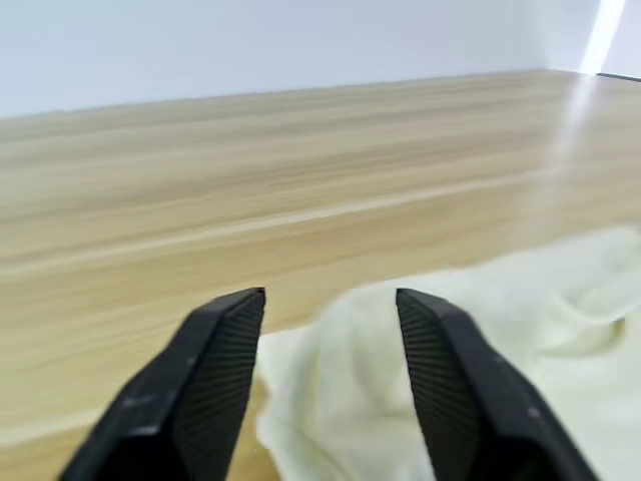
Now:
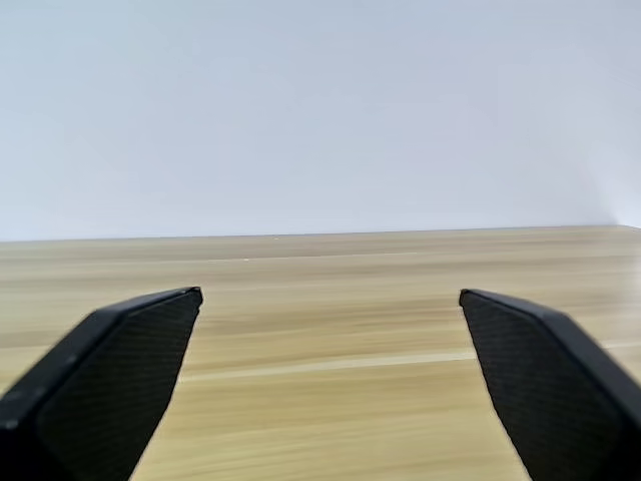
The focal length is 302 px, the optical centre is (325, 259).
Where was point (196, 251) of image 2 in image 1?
[74, 134]
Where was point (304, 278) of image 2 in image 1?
[217, 154]
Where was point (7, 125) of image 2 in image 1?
out of view
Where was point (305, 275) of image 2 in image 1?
[219, 150]
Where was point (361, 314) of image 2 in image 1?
[284, 186]
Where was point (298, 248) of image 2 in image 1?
[210, 120]
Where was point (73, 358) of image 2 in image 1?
on the gripper
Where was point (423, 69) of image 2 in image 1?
out of view
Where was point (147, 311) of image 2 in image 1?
on the gripper
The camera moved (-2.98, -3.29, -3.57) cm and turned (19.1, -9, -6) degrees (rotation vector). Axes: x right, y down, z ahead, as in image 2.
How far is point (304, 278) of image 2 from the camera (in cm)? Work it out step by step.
Match in image 1: (217, 154)
Lens distortion: small
Corrected for the turn = (217, 154) rotated by (-19.1, 9, 6) degrees = (278, 253)
Shift in x = 278 - 304 = -26 px
Pixels from centre = 278 - 325 = -47 px
Depth = (focal length * move right - pixels from centre * move ahead) / shift = (302 * (-2.98) - (-47) * (-3.57)) / (-26) = (-899.96 - 167.79) / (-26) = -1067.75 / (-26) = 41.1 cm
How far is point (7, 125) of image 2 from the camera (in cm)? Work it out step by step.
Match in image 1: out of view, so can't triangulate
Depth by eye ≈ 44.5 cm
